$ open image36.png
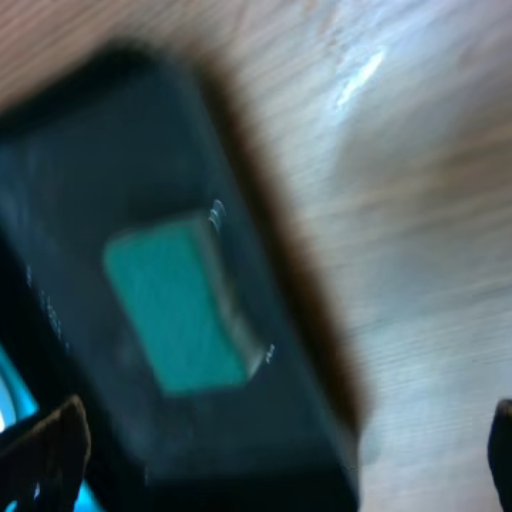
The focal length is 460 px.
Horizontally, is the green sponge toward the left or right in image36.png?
left

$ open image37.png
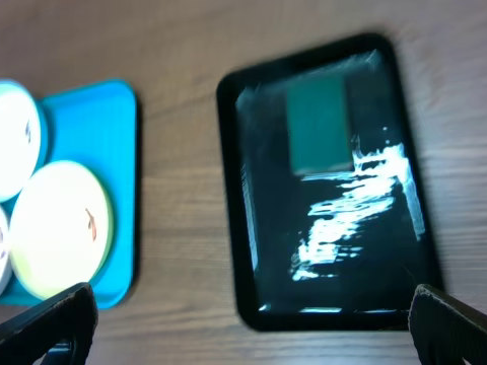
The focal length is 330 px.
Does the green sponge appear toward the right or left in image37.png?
right

